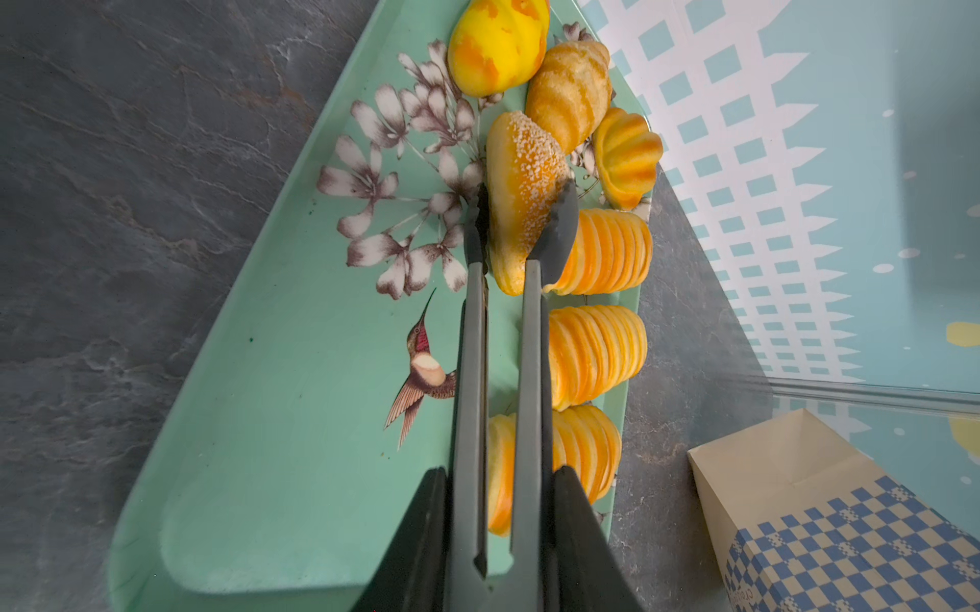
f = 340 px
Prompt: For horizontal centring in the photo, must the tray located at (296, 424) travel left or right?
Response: Right.

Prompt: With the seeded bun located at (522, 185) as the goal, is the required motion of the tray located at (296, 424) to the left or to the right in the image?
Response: Right.

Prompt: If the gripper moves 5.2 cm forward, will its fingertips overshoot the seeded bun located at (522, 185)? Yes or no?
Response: No.

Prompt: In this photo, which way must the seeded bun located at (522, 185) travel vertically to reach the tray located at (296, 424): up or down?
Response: Down.

